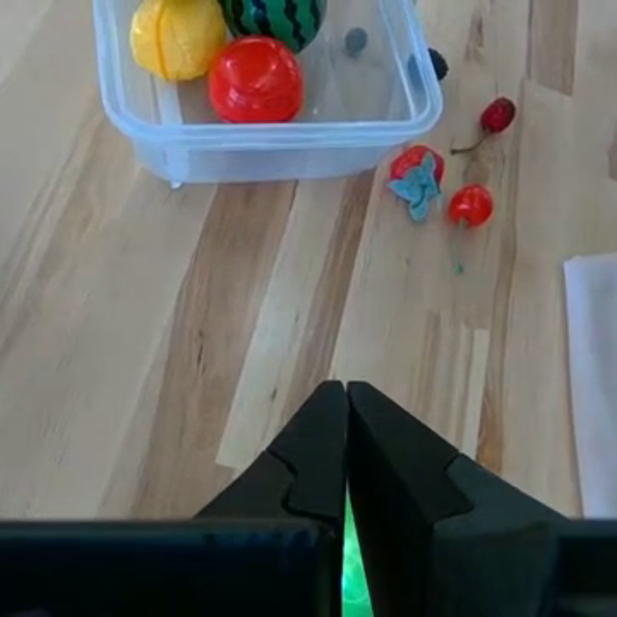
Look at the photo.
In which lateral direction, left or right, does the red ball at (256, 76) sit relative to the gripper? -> left
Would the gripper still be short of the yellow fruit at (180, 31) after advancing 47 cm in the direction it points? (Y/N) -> N
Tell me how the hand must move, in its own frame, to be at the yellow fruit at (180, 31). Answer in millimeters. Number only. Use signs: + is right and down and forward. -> (-79, -97, 242)
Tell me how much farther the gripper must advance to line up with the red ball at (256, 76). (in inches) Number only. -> 9.1
